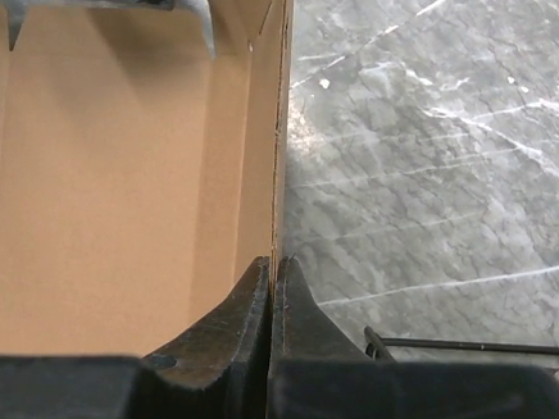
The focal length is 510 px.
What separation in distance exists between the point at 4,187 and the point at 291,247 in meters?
0.174

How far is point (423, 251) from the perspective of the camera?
318mm

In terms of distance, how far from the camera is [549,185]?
1.043 feet

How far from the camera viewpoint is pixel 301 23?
1.073 ft

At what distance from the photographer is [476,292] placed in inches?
12.43

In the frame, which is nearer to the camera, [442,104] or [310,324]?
[310,324]

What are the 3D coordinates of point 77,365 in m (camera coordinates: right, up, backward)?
(-0.014, -0.011, -0.034)

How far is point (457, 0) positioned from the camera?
12.80 inches

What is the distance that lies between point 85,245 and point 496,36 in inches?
11.32

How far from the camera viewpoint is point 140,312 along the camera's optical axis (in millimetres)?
289

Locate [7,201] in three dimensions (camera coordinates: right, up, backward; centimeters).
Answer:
(-15.9, 0.4, -29.6)

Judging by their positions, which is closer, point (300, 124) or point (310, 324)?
point (310, 324)

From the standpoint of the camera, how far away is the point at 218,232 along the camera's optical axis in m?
0.286

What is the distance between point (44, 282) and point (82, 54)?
134 mm

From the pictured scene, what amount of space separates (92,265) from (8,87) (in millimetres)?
118

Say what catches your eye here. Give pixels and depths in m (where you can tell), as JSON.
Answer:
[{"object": "grey marbled table", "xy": [489, 95], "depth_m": 0.322}, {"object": "paper box", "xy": [91, 159], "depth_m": 0.293}, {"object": "wire basket", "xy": [514, 351]}]

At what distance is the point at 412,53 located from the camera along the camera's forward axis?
0.324 metres

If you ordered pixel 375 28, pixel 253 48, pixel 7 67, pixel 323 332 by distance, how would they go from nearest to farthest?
pixel 323 332, pixel 253 48, pixel 7 67, pixel 375 28
